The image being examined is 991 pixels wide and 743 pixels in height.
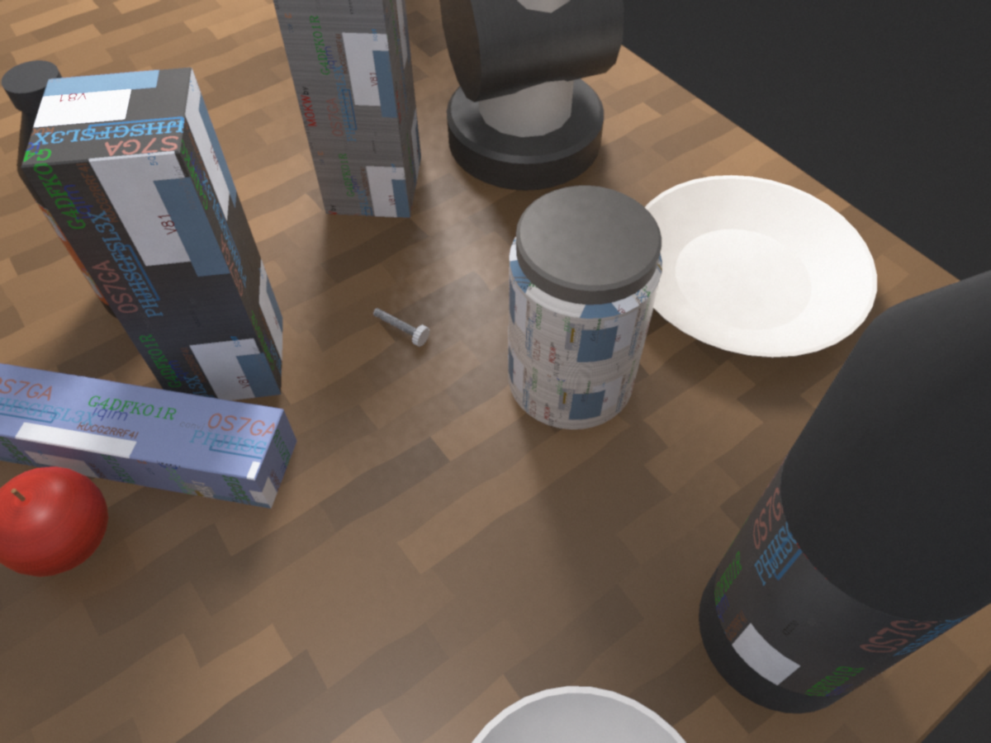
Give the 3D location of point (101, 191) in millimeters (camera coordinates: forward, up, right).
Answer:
(367, 84, -185)

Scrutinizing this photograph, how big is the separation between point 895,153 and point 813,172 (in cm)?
21.4

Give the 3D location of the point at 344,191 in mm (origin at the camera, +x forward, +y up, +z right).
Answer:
(597, 138, -115)

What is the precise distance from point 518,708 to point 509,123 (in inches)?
16.84

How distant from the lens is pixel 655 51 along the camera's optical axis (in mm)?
2061

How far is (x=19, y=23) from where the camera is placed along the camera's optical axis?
775 millimetres

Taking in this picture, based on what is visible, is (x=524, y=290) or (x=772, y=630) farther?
(x=524, y=290)

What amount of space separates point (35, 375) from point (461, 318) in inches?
10.78

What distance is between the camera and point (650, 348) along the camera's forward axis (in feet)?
1.777

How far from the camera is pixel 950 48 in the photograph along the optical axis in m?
2.063

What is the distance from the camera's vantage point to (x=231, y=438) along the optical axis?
457 mm

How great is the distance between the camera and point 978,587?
0.821 ft

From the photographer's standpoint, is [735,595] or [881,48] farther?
[881,48]

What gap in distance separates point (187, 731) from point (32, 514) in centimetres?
14.0

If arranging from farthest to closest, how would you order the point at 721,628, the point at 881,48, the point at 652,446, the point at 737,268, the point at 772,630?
the point at 881,48 → the point at 737,268 → the point at 652,446 → the point at 721,628 → the point at 772,630

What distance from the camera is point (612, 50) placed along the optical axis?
0.566 meters

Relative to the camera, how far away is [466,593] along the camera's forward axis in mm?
444
